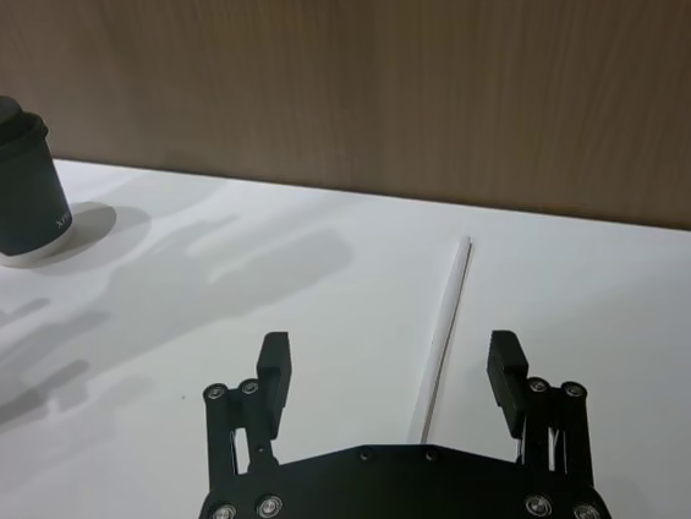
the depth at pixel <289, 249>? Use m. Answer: about 0.395 meters
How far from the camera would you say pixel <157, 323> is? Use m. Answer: about 0.336 meters
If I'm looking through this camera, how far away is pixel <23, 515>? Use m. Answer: about 0.235 meters
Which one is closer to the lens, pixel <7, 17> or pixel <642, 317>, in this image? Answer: pixel <642, 317>
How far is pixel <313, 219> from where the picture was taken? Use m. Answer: about 0.427 meters
